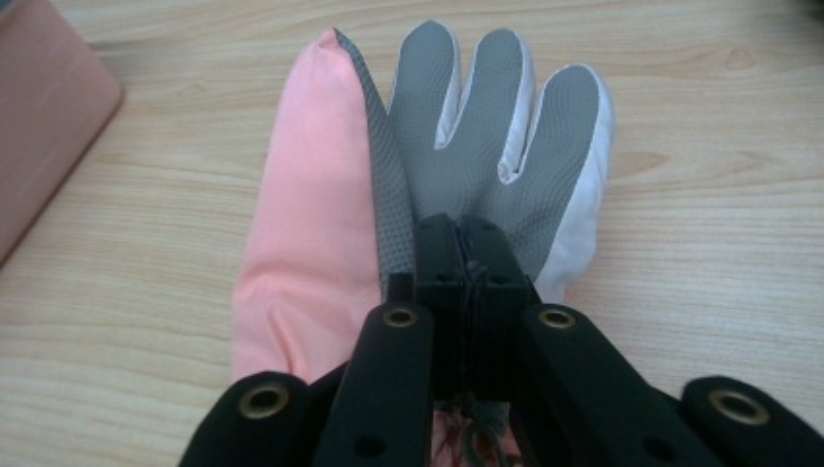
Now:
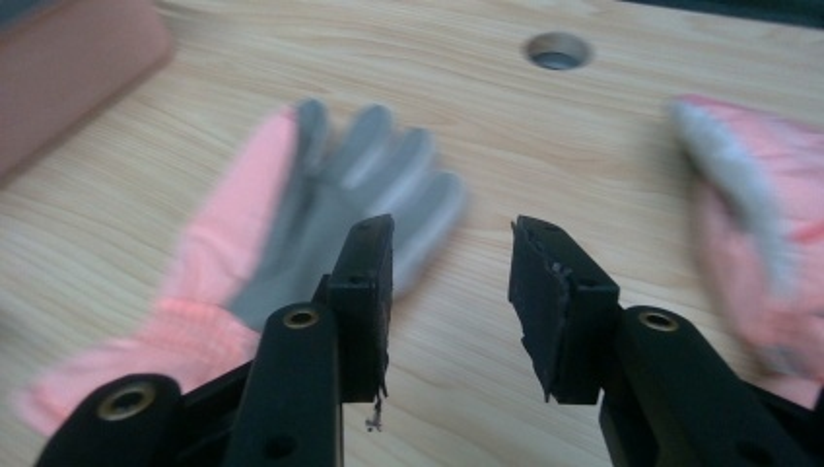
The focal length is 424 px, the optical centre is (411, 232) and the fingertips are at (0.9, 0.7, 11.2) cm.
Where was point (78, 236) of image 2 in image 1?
[92, 352]
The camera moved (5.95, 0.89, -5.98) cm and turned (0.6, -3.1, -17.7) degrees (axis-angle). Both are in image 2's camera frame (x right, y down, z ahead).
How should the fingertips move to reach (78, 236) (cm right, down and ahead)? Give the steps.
In image 1: (92, 352)
Lens distortion: small
Without the rotation = (92, 352) rotated by (-0.6, 3.1, 17.7) degrees = (105, 256)
Disparity in x = 105 - 78 = 27 px
Pixels from centre = 105 - 411 = -306 px
Depth = (focal length · move right - pixels from centre · move ahead) / disparity = (424 · 5.95 - (-306) · (-5.98)) / 27 = (2522.8 - 1829.88) / 27 = 692.92 / 27 = 25.7 cm
Right of the camera ≈ -20.4 cm
Down from the camera ≈ 0.2 cm
Offset = (right, down, depth) - fingertips = (-20.4, 0.2, 25.7) - (0.9, 0.7, 11.2) = (-21.3, -0.5, 14.5) cm
If I closed now, would that point be between the fingertips? no
